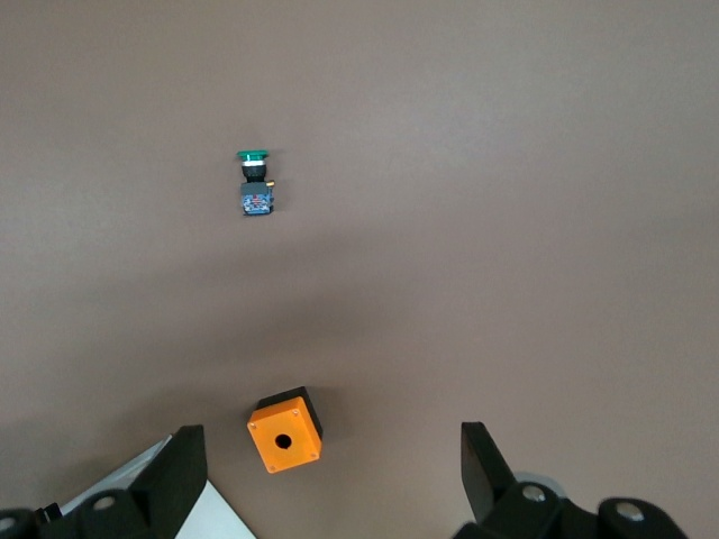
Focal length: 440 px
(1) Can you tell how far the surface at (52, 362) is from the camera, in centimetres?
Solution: 61 centimetres.
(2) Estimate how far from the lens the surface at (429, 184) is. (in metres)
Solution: 0.56 metres.
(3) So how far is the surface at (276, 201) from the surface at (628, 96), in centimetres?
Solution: 46 centimetres.
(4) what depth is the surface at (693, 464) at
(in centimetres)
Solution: 63 centimetres.
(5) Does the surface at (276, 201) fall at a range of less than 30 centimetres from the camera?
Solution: No.
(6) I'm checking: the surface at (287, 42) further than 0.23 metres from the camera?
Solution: Yes.
